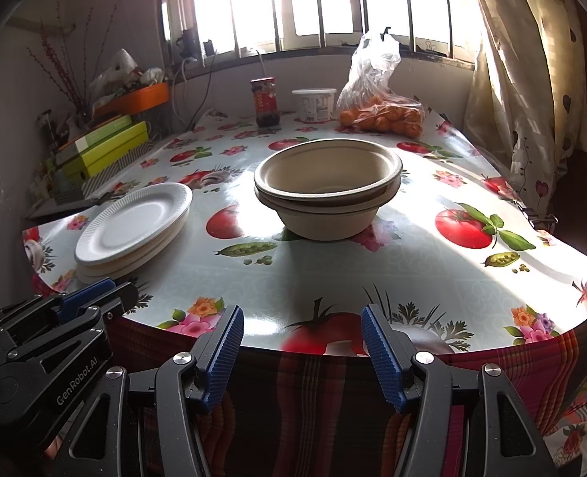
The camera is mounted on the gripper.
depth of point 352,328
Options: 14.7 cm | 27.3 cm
14.7 cm
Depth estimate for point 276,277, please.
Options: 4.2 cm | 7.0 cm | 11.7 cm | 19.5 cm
19.5 cm
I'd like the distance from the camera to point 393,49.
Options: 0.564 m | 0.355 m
0.355 m
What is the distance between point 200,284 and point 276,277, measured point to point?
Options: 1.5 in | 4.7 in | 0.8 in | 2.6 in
2.6 in
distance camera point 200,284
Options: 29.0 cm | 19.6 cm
19.6 cm
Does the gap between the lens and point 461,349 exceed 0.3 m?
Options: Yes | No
No
